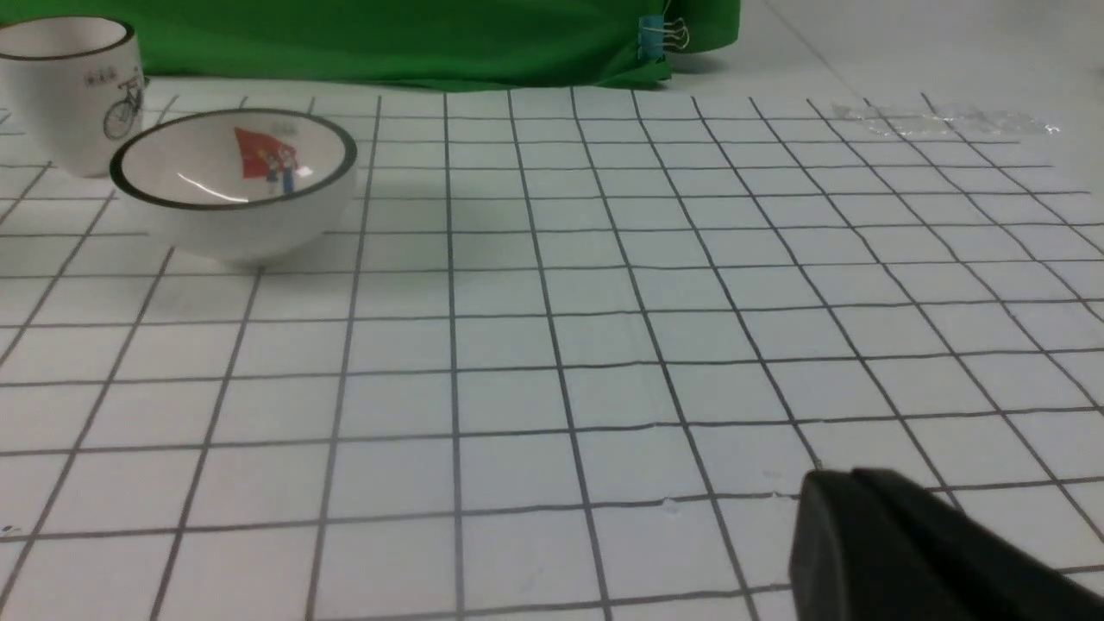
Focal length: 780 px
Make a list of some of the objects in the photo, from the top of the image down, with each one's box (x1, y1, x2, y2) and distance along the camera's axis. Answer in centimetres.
- green cloth: [0, 0, 738, 91]; 60.7 cm
- binder clip: [637, 15, 690, 60]; 63.4 cm
- white cup: [0, 16, 145, 177]; 42.3 cm
- clear plastic tape: [832, 104, 1060, 137]; 64.7 cm
- white bowl: [110, 109, 357, 264]; 43.9 cm

